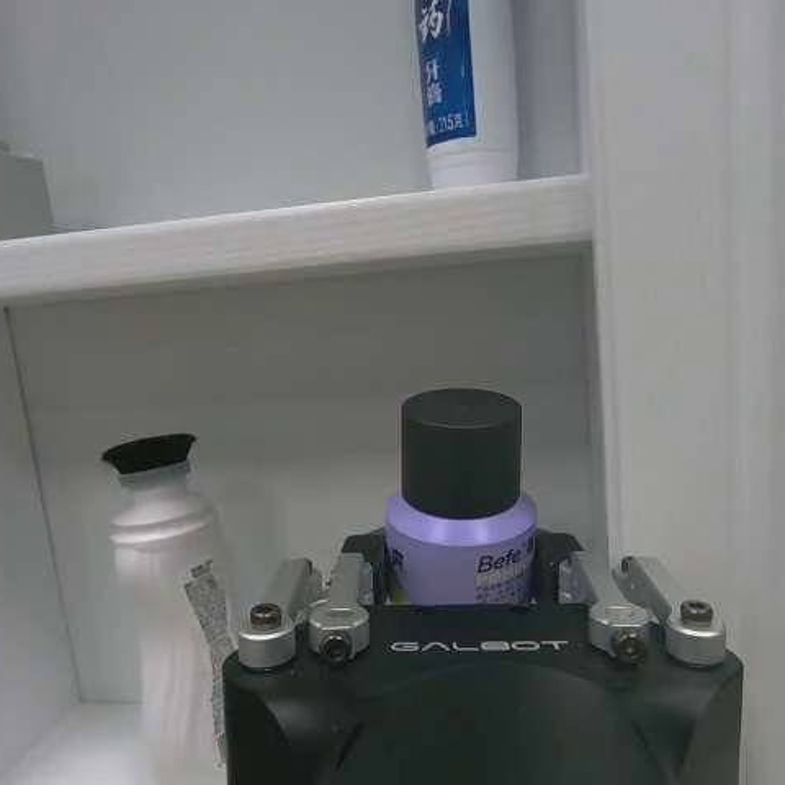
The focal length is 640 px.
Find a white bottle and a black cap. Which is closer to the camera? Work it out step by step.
White bottle: pixel (466, 61), depth ~ 21.8 cm
Black cap: pixel (148, 453), depth ~ 24.9 cm
Comparison: 21.8 < 24.9
Closer: white bottle
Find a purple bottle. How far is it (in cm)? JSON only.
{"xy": [460, 522], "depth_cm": 17.5}
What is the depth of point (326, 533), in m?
0.297
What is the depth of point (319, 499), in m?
0.293
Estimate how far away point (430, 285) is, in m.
0.268
